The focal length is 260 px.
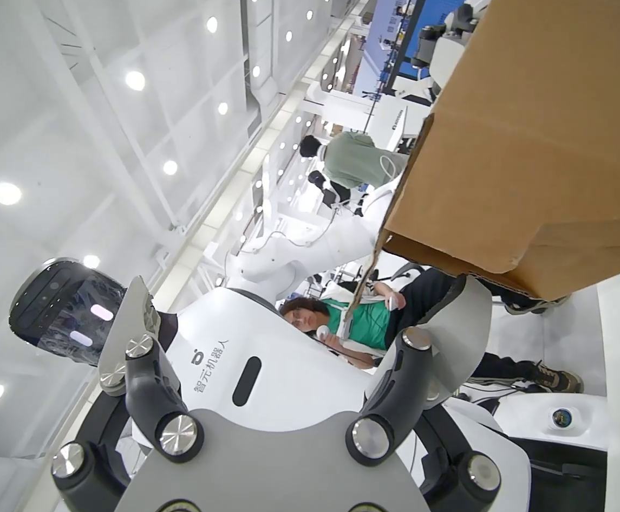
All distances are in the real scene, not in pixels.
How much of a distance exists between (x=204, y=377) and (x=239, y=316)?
0.10 m

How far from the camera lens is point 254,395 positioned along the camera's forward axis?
0.35 m

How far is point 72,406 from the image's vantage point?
3.73m

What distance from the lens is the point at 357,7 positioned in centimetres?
565.1

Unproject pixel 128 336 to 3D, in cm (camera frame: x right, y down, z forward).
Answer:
(-6.7, 3.0, 8.8)

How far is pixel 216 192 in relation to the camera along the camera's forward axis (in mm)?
4559

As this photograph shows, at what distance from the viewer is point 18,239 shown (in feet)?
8.40

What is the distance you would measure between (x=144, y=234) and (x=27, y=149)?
188.1 centimetres

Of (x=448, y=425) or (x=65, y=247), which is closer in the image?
(x=448, y=425)

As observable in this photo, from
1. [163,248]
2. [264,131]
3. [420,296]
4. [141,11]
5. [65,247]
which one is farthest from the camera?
[264,131]

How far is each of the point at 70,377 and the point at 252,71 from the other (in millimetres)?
5940

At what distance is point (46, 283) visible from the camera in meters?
0.35

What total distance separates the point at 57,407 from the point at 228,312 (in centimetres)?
562.6

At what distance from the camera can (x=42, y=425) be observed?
3448 mm

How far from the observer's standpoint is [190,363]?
356 mm

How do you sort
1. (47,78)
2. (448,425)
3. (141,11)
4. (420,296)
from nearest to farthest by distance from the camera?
(448,425) < (420,296) < (47,78) < (141,11)

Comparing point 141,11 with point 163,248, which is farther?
point 163,248

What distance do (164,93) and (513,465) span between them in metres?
4.39

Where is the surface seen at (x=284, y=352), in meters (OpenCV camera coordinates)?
(-0.044, 0.148, 0.396)

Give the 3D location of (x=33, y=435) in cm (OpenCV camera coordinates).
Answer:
(-430.6, 283.7, 333.2)

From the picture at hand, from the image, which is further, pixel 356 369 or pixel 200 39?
pixel 200 39

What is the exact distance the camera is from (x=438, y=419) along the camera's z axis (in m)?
0.08

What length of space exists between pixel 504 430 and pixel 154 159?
437.5 cm
